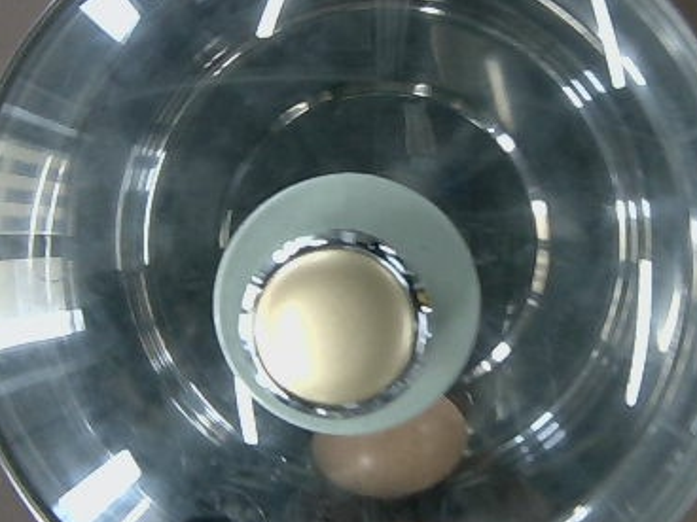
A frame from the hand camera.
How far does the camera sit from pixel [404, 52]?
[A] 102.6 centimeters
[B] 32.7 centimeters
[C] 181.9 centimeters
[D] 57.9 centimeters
[B]
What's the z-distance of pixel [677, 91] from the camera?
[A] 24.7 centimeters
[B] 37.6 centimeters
[A]
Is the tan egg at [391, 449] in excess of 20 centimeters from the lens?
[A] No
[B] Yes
[B]
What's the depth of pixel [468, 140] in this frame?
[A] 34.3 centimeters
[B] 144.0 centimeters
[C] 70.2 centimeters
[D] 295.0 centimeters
[A]
